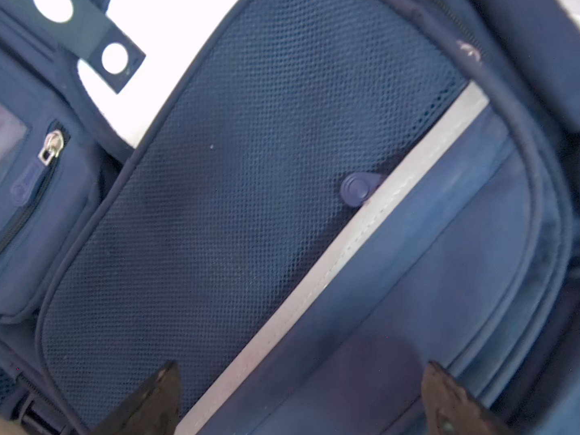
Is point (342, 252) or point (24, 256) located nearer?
point (342, 252)

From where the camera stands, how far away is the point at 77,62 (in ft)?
0.401

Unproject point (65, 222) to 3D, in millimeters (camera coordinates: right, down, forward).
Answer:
(-115, 2, 145)

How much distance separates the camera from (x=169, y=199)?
115mm

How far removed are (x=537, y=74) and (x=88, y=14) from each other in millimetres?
170

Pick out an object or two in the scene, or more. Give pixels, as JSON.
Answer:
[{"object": "mesh pocket", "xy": [239, 176]}]

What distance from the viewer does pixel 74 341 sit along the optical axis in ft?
0.425

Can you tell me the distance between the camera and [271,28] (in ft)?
0.319

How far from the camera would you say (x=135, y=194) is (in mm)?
118

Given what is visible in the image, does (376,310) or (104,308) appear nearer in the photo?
(376,310)

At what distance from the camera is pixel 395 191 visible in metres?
0.088

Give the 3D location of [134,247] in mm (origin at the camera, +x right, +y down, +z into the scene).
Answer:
(-67, 12, 121)

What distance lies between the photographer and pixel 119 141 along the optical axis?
125mm

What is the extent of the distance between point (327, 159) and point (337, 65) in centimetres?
3.0

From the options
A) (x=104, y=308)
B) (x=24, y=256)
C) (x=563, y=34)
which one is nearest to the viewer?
(x=563, y=34)

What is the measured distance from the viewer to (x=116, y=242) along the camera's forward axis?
12.3 centimetres

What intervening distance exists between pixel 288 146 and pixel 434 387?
8.8 centimetres

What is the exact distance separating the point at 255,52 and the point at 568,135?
114 mm
